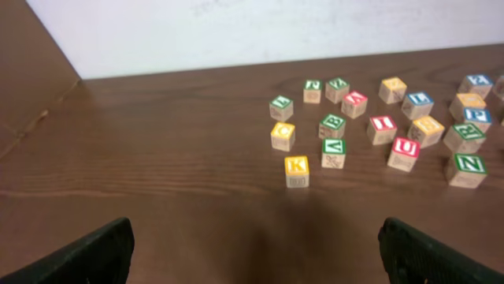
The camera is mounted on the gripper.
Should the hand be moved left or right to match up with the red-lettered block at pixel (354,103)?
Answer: right
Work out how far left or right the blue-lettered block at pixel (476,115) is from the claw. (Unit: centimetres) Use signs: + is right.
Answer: 31.6
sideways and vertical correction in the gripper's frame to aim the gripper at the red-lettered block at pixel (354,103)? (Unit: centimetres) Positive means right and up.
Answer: 16.2, -5.3
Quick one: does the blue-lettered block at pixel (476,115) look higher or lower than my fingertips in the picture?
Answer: Higher.
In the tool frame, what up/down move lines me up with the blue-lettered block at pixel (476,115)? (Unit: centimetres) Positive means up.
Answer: -5.2
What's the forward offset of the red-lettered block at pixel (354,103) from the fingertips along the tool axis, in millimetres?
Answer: 327
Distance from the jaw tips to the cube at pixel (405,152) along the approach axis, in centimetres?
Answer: 22.2
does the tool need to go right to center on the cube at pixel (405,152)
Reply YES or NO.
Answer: YES.
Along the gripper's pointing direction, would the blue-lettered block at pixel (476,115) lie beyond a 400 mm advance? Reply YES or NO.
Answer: NO.
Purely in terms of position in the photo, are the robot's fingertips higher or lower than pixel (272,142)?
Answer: Lower.
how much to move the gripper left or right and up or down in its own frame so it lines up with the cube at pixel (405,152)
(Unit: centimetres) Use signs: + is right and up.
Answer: 19.7, -8.6
